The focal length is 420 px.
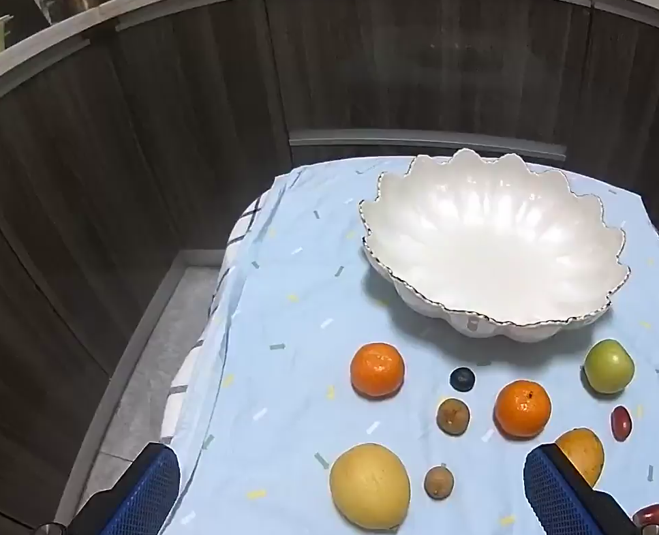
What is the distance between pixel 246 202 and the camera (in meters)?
1.011

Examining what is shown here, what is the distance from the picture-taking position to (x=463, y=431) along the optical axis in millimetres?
303

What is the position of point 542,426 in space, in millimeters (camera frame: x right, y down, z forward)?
(168, 120, 282)

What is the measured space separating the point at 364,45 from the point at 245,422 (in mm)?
669

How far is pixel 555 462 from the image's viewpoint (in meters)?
0.083

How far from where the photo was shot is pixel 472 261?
444 mm

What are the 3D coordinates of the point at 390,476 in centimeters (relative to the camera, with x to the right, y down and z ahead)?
(3.9, 13.4, 24.5)

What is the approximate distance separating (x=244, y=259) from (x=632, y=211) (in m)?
0.528

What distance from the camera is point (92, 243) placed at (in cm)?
79.2

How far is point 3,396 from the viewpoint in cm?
53.4

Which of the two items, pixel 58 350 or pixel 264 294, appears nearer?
pixel 264 294

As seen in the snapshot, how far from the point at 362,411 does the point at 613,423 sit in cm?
22.4

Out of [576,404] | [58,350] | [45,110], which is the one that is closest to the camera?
[576,404]

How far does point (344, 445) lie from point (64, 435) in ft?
2.272

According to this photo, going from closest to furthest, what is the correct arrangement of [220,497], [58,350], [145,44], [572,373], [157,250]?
[220,497] < [572,373] < [58,350] < [145,44] < [157,250]

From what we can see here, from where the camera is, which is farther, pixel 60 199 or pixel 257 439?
pixel 60 199

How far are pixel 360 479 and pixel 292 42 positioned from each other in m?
0.743

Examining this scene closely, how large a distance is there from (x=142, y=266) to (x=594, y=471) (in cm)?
101.3

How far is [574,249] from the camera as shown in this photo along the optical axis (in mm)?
423

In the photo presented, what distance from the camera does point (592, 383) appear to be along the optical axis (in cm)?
30.5

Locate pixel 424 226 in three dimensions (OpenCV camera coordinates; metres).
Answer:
(0.111, -0.049, 0.485)

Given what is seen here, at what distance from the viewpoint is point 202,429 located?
329mm

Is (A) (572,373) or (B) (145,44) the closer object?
(A) (572,373)
